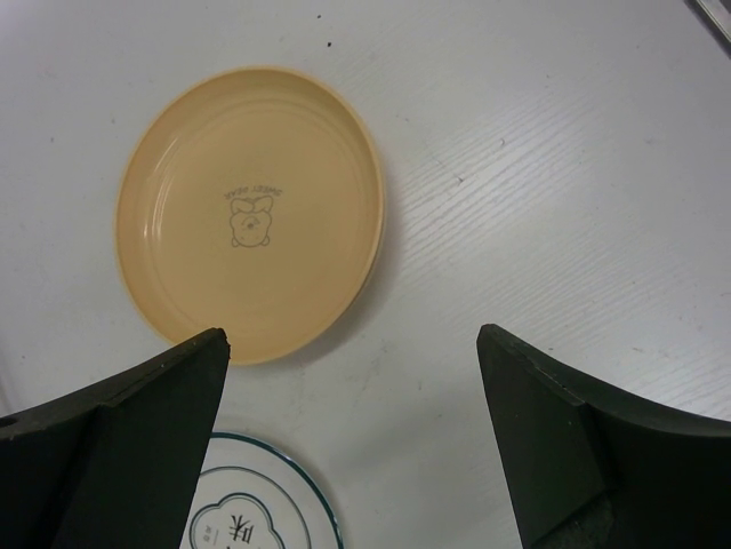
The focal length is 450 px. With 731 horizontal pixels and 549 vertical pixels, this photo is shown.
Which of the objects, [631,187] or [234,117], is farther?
[234,117]

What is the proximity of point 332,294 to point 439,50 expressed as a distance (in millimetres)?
182

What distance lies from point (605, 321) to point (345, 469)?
199mm

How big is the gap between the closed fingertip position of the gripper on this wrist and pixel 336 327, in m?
0.171

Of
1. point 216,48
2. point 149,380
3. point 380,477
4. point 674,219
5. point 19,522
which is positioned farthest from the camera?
point 216,48

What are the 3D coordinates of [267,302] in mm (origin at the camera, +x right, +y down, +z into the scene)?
(-68, 17, 308)

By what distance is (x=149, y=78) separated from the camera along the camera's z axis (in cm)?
35.3

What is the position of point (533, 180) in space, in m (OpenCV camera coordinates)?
(0.109, -0.064, 0.295)

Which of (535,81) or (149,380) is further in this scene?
(535,81)

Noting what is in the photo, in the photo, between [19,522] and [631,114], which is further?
[631,114]

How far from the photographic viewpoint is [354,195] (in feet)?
0.967

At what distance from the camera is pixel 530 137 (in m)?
0.296

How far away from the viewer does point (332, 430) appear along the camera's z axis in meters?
0.317

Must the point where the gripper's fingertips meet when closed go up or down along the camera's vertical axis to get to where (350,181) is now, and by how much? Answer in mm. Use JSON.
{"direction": "up", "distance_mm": 82}

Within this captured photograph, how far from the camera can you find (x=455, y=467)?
0.985 feet

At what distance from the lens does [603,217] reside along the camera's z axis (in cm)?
28.6

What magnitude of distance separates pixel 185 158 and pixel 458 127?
194 millimetres

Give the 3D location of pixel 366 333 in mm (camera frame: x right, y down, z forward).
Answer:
(-1, 38, 314)

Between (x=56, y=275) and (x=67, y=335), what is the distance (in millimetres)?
51

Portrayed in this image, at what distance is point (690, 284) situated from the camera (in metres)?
0.274

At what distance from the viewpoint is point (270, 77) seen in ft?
0.980

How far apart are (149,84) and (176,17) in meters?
0.056

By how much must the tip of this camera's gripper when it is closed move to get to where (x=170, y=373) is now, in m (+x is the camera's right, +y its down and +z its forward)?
(-0.041, 0.003, -0.043)

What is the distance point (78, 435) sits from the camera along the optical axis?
0.073 m

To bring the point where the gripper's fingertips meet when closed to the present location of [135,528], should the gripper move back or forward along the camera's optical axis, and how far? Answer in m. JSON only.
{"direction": "back", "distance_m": 0.059}

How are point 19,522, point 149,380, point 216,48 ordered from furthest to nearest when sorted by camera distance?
point 216,48, point 149,380, point 19,522

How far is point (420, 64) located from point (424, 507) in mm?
303
